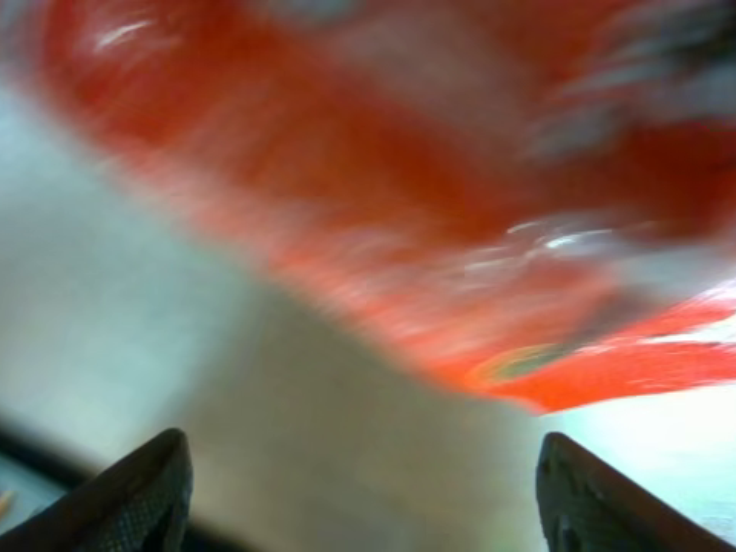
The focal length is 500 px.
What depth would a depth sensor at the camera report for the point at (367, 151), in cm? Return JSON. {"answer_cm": 11.5}
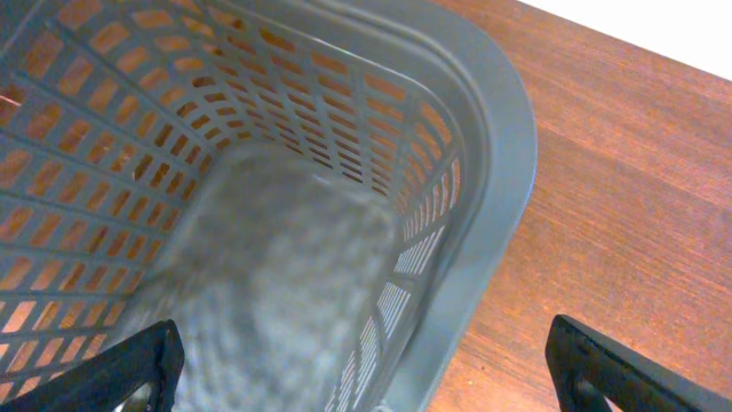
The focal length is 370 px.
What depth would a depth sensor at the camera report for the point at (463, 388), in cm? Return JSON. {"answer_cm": 38.5}
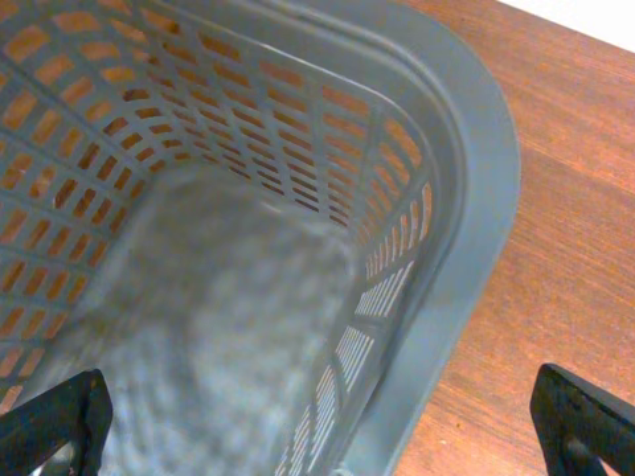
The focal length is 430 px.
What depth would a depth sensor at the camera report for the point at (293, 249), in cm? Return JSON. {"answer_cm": 40.5}
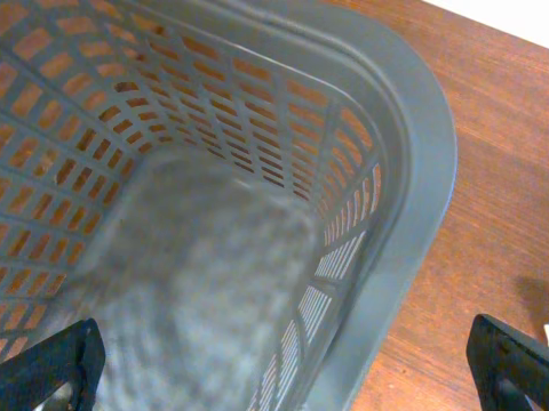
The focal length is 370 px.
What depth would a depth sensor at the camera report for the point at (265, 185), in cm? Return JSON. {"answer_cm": 41.2}
